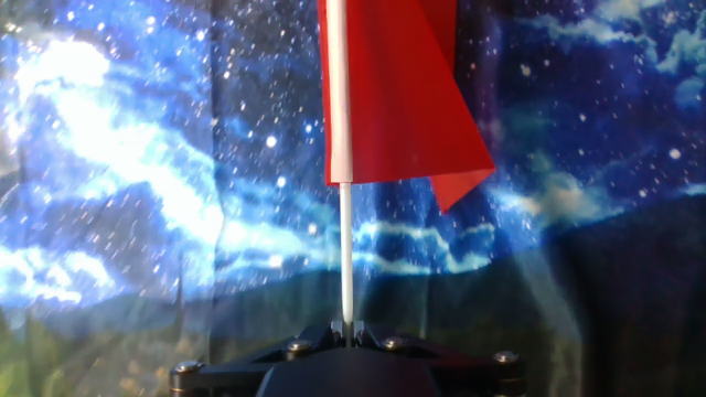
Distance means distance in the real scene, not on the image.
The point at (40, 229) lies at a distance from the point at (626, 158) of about fifty-five centimetres.
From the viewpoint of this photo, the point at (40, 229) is fifty centimetres away.
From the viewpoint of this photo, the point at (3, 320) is fifty-one centimetres away.
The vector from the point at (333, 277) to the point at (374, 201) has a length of eight centimetres.
